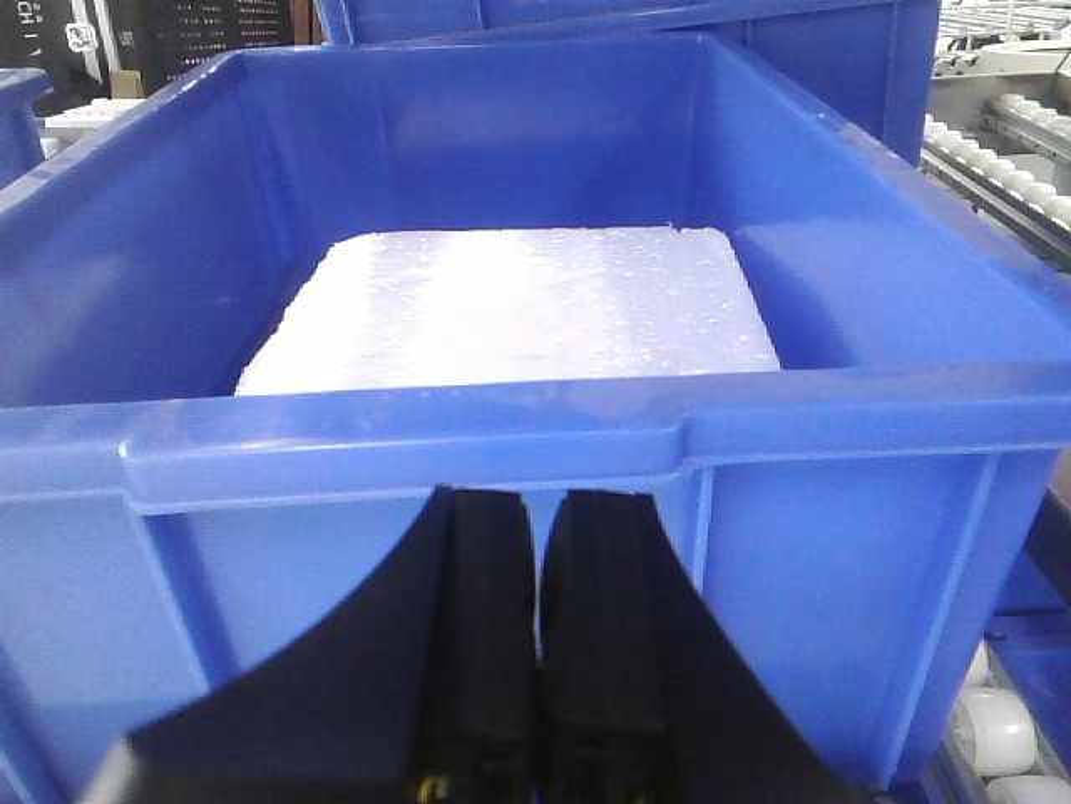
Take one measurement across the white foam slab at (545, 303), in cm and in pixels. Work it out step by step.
Real size ≈ 24.3 cm
Opposite edges: (281, 316), (752, 293)
Apparent size = √((752 − 281)² + (316 − 293)²) = 472 px
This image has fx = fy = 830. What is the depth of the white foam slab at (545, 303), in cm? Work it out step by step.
Distance = focal length × real size ÷ apparent size = 830 × 24.3 ÷ 472 = 42.7 cm
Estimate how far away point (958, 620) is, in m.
0.239
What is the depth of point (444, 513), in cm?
10.8
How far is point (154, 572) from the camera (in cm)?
20.3
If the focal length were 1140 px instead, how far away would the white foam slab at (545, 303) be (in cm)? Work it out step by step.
Distance = focal length × real size ÷ apparent size = 1140 × 24.3 ÷ 472 = 58.7 cm
